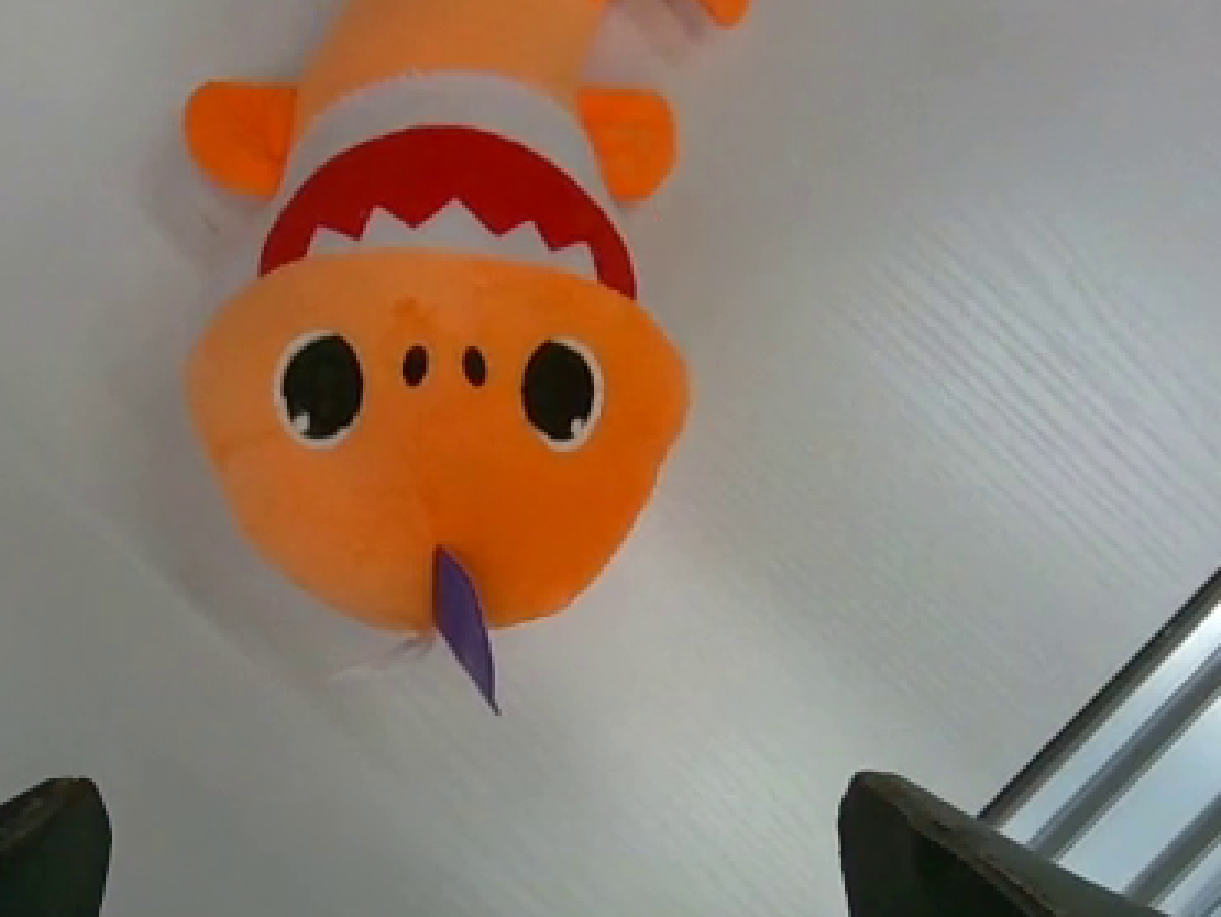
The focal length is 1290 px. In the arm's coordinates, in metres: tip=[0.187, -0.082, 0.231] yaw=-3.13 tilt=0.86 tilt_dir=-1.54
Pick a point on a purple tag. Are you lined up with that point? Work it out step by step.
Purple tag: at (460, 625)
Where the gripper would land if lowered vertically: (498, 702)
Offset right in the picture ~ -0.007 m
Offset up in the picture ~ 0.022 m
Picture right, in the arm's axes = (cos(yaw), sin(yaw)) = (cos(-3.13), sin(-3.13)) = (-1.000, -0.012)
Picture up, in the arm's axes = (-sin(yaw), cos(yaw)) = (0.012, -1.000)
Move = offset right * picture right + offset up * picture up = -0.007 * (-1.000, -0.012) + 0.022 * (0.012, -1.000) = (0.007, -0.022) m
Target = tip + move = (0.187, -0.082) + (0.007, -0.022) = (0.194, -0.104) m
Distance to move = sqrt(0.007**2 + (-0.022)**2) = 0.023 m
Lined up (within 0.02 m)? 0.023 >= 0.02, so no
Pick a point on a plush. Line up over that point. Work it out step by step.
Plush: at (437, 380)
Where the gripper would land if lowered vertically: (498, 702)
Offset right in the picture ~ -0.010 m
Offset up in the picture ~ 0.073 m
Picture right, in the arm's axes = (cos(yaw), sin(yaw)) = (cos(-3.13), sin(-3.13)) = (-1.000, -0.012)
Picture up, in the arm's axes = (-sin(yaw), cos(yaw)) = (0.012, -1.000)
Move = offset right * picture right + offset up * picture up = -0.010 * (-1.000, -0.012) + 0.073 * (0.012, -1.000) = (0.011, -0.073) m
Target = tip + move = (0.187, -0.082) + (0.011, -0.073) = (0.198, -0.155) m
Distance to move = sqrt(0.011**2 + (-0.073)**2) = 0.074 m
Lined up already (within 0.02 m)? 0.074 >= 0.02, so no
